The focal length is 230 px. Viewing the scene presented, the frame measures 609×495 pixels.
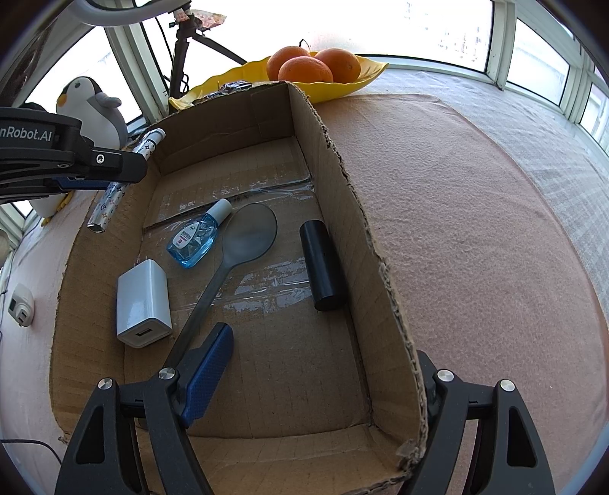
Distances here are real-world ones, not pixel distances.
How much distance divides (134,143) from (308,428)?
265 mm

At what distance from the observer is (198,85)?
0.260 metres

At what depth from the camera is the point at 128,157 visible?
96 millimetres

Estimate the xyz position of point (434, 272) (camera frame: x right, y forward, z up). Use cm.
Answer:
(8.0, 12.9, -0.5)

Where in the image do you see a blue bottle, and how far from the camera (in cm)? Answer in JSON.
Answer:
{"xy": [196, 240], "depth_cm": 14.1}

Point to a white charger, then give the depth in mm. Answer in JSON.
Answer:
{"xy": [142, 300], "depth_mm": 110}

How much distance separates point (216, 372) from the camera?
0.090 m

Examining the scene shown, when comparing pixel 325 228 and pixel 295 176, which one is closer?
pixel 325 228

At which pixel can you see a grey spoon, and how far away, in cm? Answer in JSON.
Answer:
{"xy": [232, 259], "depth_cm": 14.1}

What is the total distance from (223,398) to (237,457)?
35mm

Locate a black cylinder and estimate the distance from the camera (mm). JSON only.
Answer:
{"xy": [321, 266], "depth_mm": 116}

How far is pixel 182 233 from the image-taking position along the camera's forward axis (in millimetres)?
143

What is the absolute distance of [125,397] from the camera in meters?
0.055

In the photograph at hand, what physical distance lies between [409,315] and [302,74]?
0.272 metres

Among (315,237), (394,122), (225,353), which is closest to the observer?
(225,353)

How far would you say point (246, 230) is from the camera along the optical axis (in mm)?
147

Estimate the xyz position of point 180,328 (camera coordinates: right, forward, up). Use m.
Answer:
(-0.075, 0.125, -0.039)

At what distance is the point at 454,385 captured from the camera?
0.201 ft

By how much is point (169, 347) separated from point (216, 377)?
53mm

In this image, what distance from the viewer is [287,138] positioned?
0.206 m
